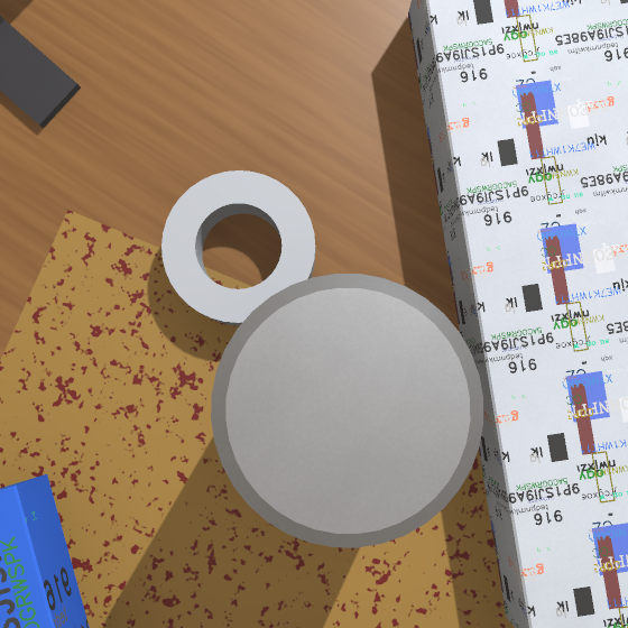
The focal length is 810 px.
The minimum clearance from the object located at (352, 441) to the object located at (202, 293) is 0.2 inches.
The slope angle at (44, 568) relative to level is 89 degrees.
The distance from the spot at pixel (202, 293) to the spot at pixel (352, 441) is 4.9 inches.
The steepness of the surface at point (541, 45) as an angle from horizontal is 0 degrees.
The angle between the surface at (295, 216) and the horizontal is 0 degrees.
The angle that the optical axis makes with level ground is 86 degrees.
